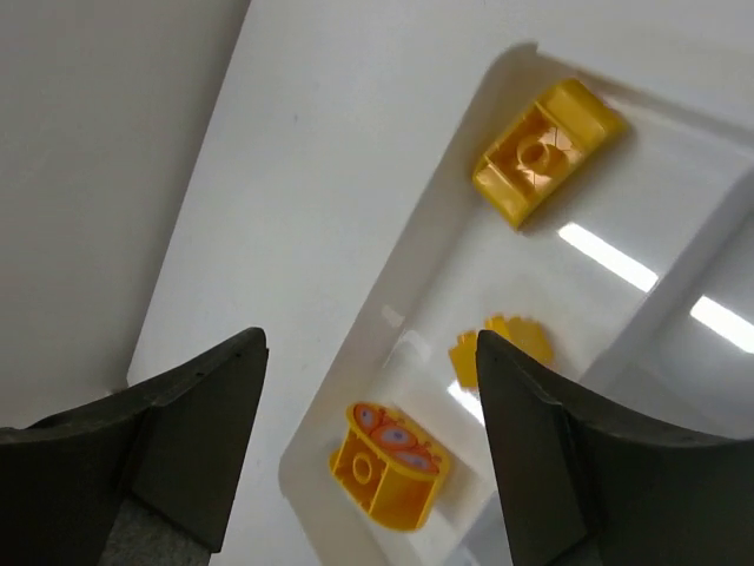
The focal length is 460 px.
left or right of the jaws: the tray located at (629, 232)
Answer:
right
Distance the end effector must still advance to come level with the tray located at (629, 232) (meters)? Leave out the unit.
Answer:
0.051
